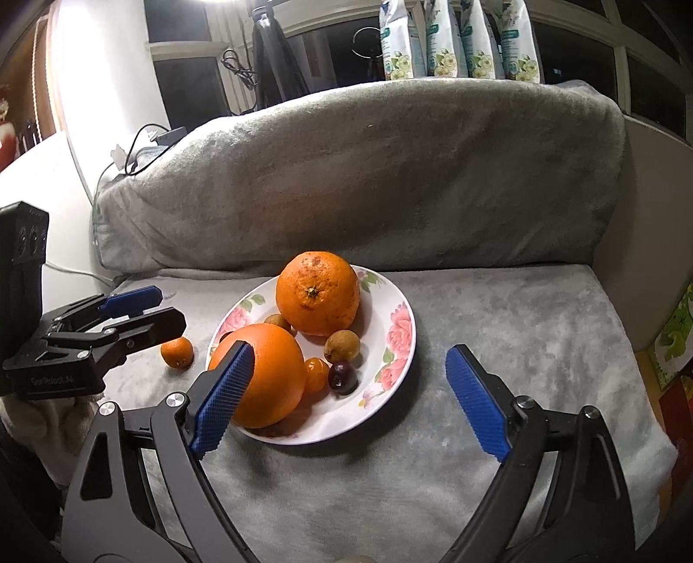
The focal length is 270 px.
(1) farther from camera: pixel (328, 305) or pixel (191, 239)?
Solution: pixel (191, 239)
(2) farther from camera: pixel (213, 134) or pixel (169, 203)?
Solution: pixel (169, 203)
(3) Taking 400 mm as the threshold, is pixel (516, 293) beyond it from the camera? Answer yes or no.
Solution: no
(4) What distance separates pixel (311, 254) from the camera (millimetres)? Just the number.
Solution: 220
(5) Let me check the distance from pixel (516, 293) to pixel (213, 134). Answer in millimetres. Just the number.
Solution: 352
